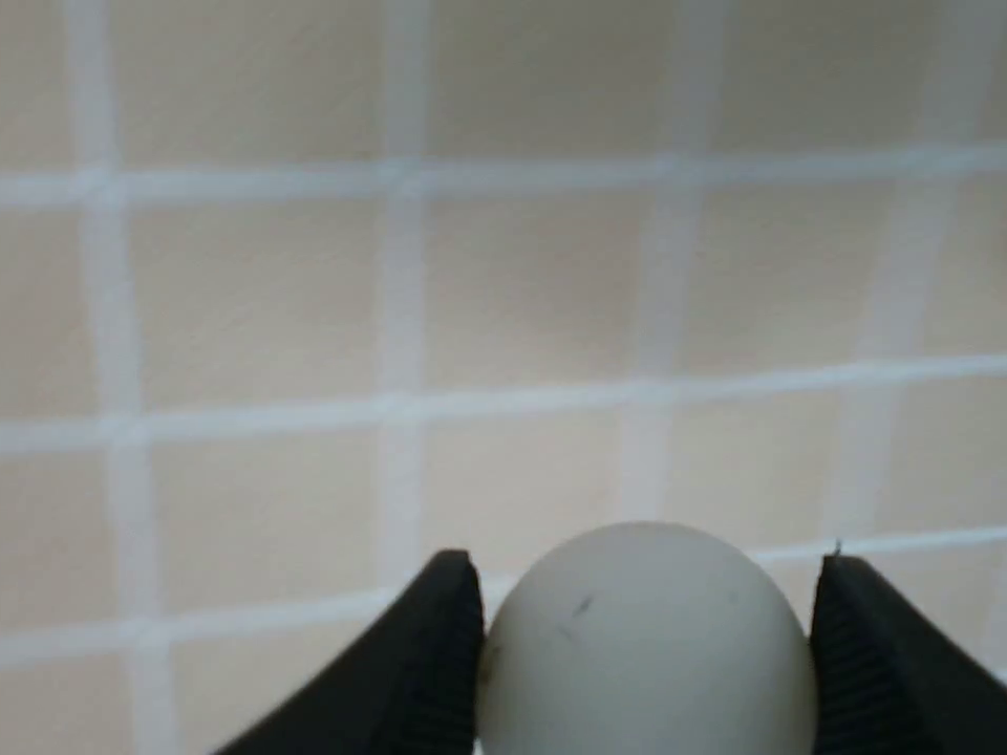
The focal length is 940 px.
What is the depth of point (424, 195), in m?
0.161
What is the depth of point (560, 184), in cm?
16.4
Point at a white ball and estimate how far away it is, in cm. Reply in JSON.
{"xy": [647, 659], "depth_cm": 10.0}
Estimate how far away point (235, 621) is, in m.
0.187
